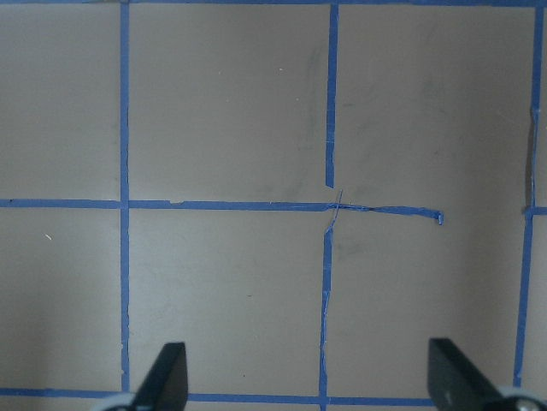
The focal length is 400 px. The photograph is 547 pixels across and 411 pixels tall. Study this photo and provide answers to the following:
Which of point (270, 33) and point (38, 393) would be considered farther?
point (38, 393)

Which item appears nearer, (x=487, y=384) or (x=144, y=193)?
(x=487, y=384)

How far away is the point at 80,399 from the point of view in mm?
495

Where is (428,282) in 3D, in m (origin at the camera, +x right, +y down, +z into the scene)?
(0.185, 0.091, 0.477)

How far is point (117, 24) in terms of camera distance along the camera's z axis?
0.46 meters

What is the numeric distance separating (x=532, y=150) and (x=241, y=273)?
37.4 centimetres

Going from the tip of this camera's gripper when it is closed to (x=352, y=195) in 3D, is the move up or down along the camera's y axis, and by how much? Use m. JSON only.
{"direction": "up", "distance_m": 0.071}

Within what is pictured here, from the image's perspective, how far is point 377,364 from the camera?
1.591 ft

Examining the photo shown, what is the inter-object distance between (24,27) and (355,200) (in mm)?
440

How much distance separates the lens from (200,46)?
46.2 centimetres

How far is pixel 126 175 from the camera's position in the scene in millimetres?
474

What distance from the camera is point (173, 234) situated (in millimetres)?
478

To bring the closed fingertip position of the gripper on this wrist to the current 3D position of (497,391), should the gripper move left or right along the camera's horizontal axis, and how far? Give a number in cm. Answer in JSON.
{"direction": "right", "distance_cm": 5.1}

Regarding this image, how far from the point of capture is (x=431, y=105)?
462 millimetres

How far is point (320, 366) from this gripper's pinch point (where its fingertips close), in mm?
357

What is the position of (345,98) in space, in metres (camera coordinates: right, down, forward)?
(0.083, -0.127, 0.463)

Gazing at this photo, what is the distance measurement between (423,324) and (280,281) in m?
0.18

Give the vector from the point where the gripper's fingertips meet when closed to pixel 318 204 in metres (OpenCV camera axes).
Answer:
(0.040, -0.061, 0.312)

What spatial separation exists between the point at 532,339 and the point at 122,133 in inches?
21.80

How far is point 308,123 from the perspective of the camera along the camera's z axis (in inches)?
18.35

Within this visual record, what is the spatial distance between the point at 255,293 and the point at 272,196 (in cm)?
11.9

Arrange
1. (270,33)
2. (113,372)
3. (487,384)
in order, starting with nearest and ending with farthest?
(487,384) < (270,33) < (113,372)

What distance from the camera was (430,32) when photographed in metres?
0.46

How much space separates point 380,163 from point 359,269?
12.8cm

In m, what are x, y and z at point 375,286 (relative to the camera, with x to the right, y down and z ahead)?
(0.122, 0.095, 0.478)

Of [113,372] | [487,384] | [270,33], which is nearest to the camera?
[487,384]

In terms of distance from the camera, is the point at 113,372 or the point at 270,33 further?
the point at 113,372
